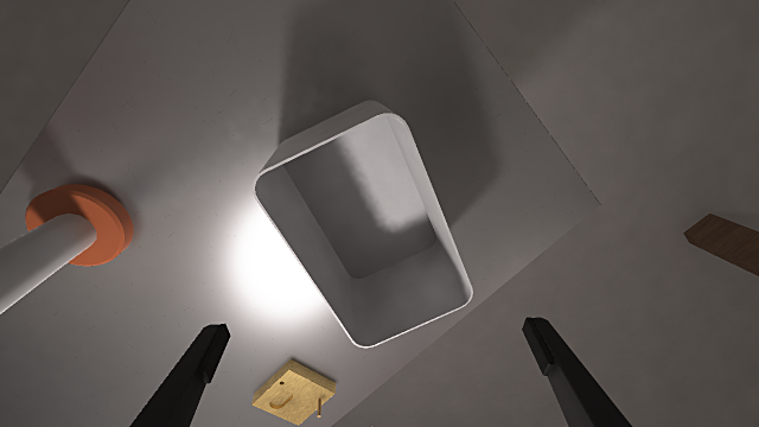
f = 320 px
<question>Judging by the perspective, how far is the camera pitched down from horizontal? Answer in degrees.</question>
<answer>65</answer>
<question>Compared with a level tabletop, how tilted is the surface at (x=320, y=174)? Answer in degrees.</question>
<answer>0</answer>
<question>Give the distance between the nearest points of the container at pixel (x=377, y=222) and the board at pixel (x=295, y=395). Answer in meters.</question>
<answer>0.163</answer>
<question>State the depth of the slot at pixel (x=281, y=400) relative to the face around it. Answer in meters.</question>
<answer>0.006</answer>
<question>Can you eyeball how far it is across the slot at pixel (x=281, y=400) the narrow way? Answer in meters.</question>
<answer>0.022</answer>
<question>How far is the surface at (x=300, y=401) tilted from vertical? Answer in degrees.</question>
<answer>90</answer>
